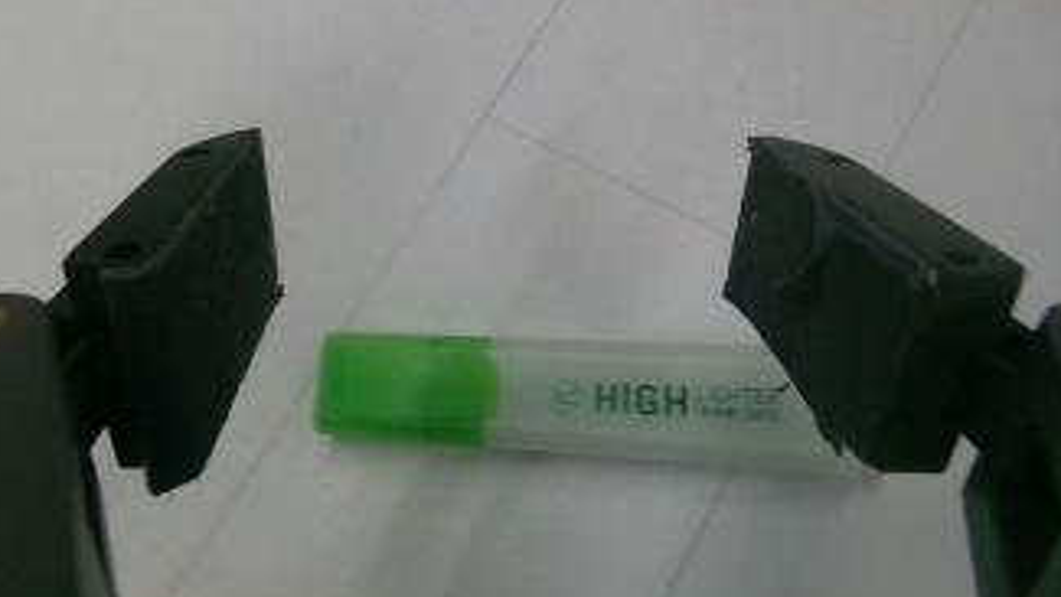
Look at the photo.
[request] Looking at the bright green cap seen at (x=406, y=386), how wide is it?
[reply] 2.2 cm.
[request] What's the z-distance of the highlighter pen seen at (x=651, y=402) from the camera?
[reply] 14.5 cm.
[request] Estimate the physical length of the bright green cap seen at (x=406, y=386) from the picture.
[reply] 4.0 cm.
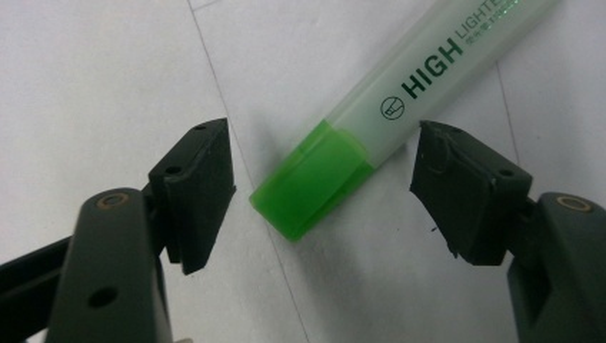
[request] Looking at the green cap seen at (x=325, y=169), how wide is it?
[reply] 2.3 cm.
[request] What's the z-distance of the green cap seen at (x=325, y=169) from the camera?
[reply] 10.2 cm.
[request] Estimate the physical length of the green cap seen at (x=325, y=169) from the picture.
[reply] 4.1 cm.
